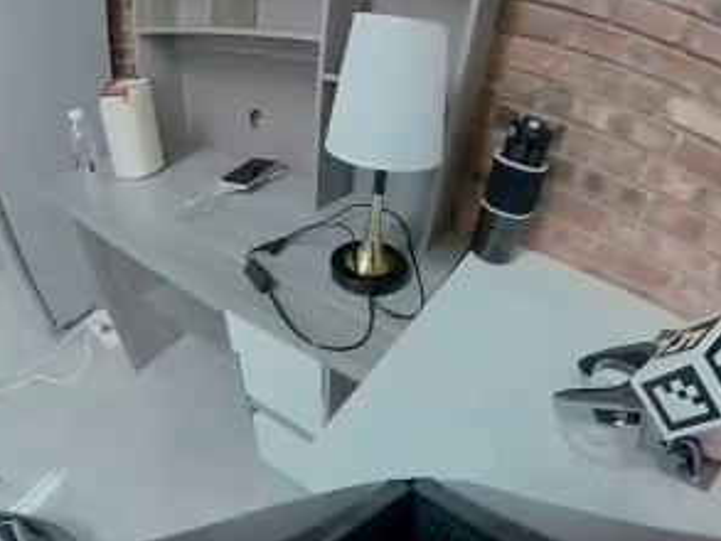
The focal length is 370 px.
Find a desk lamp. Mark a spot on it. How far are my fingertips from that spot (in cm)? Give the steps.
Where the fingertips would meet: at (434, 475), depth ≈ 11.0 cm
Desk lamp: at (387, 124), depth ≈ 41.4 cm
Forward = object depth − fingertip depth = 41.4 − 11.0 = 30.4 cm
Right of the fingertips ≈ -3.3 cm
Down from the fingertips ≈ -26.8 cm
Total distance = √(forward² + right² + down²) = √(30.4² + (-3.3)² + (-26.8)²) = 40.7 cm
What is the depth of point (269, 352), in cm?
60.0
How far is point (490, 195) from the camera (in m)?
0.60
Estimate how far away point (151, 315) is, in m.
1.13
